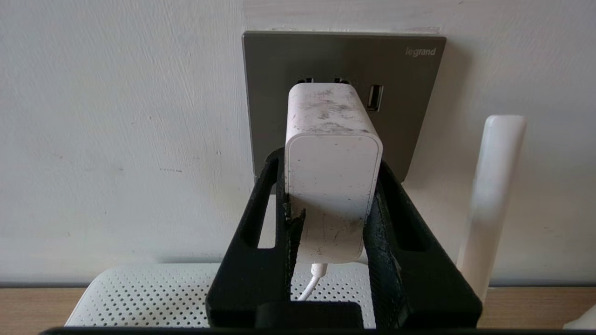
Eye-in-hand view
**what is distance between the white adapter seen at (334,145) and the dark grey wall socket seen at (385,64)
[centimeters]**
approximately 6.5 cm

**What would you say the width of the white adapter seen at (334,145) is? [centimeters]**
approximately 2.9 cm

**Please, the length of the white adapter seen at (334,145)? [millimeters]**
approximately 71 mm

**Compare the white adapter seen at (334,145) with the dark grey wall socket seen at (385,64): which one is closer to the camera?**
the white adapter

